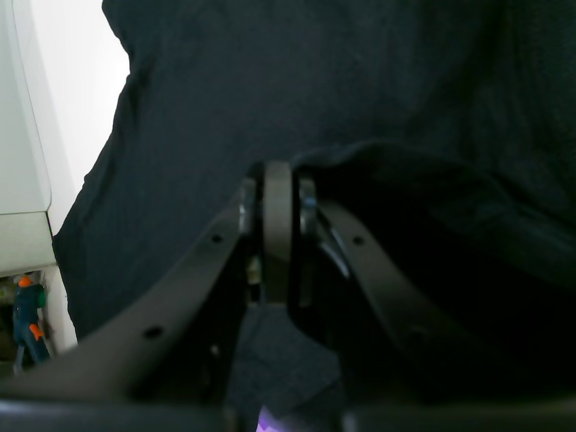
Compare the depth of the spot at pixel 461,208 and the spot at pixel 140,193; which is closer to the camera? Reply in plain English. Going with the spot at pixel 461,208.
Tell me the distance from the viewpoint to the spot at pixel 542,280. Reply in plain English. Roughly 10 cm from the viewpoint.
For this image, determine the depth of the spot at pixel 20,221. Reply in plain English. 55 cm.
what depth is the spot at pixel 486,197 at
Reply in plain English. That's 11 cm.
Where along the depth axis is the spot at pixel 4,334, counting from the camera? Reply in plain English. Roughly 129 cm from the viewpoint.
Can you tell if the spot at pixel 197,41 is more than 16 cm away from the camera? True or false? True
